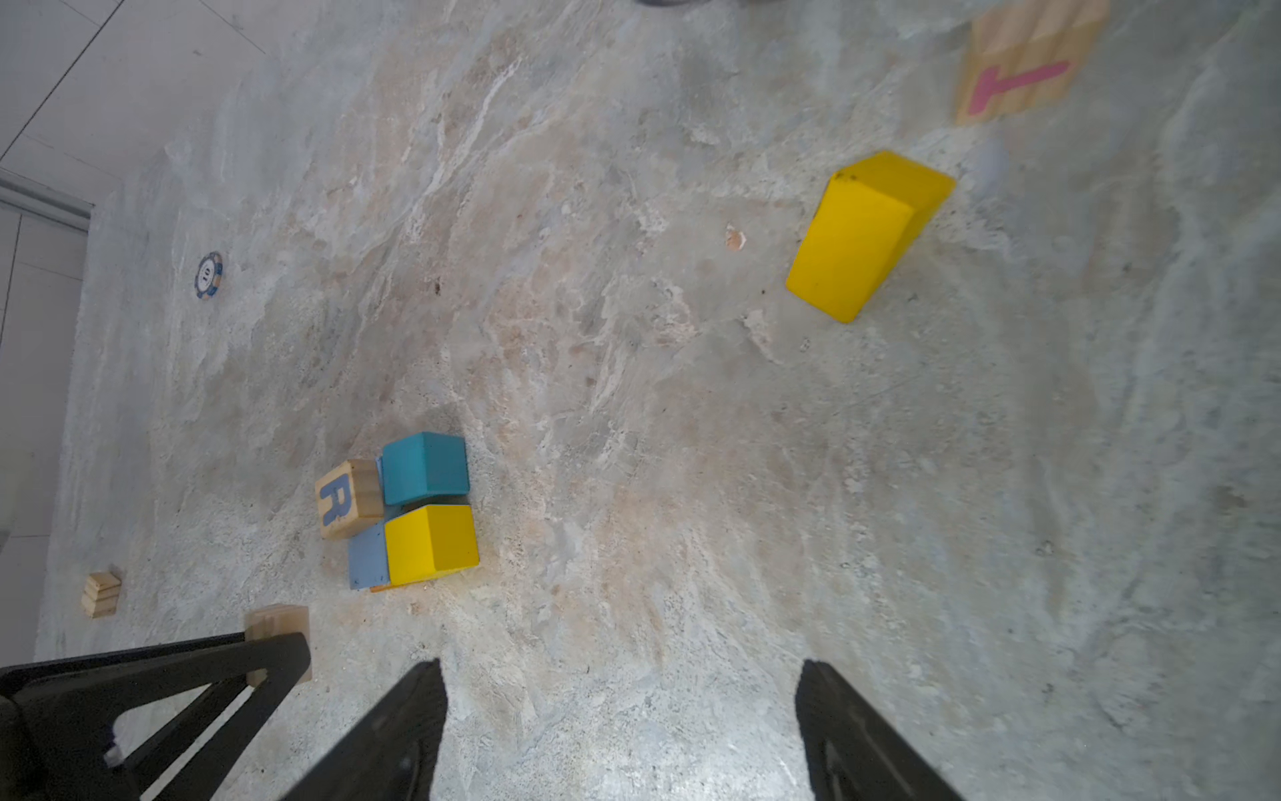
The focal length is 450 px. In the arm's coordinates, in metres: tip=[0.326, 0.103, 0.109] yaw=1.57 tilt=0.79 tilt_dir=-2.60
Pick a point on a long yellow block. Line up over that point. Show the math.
Long yellow block: at (866, 235)
Where the gripper would land: (723, 610)
Error right in the image ≈ 0.061 m
Error up in the image ≈ 0.121 m
Image right, in the arm's axes = (cos(yaw), sin(yaw)) = (cos(1.57), sin(1.57)) = (0.001, 1.000)
Image up, in the arm's axes = (-sin(yaw), cos(yaw)) = (-1.000, 0.001)
Move = error right × image right + error up × image up = 0.061 × (0.001, 1.000) + 0.121 × (-1.000, 0.001) = (-0.121, 0.061) m
Target = tip + move = (0.326, 0.103) + (-0.121, 0.061) = (0.205, 0.164) m
Distance to move = √((-0.121)² + 0.061²) = 0.136 m
Lined up already (within 0.02 m)? 0.136 ≥ 0.02, so no
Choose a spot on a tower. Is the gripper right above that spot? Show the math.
Tower: at (434, 543)
Where the gripper would land: (723, 610)
Error right in the image ≈ -0.128 m
Error up in the image ≈ 0.025 m
Image right, in the arm's axes = (cos(yaw), sin(yaw)) = (cos(1.57), sin(1.57)) = (0.001, 1.000)
Image up, in the arm's axes = (-sin(yaw), cos(yaw)) = (-1.000, 0.001)
Move = error right × image right + error up × image up = -0.128 × (0.001, 1.000) + 0.025 × (-1.000, 0.001) = (-0.025, -0.128) m
Target = tip + move = (0.326, 0.103) + (-0.025, -0.128) = (0.301, -0.025) m
Distance to move = √((-0.025)² + (-0.128)²) = 0.130 m
Lined up (within 0.02 m)? 0.130 ≥ 0.02, so no
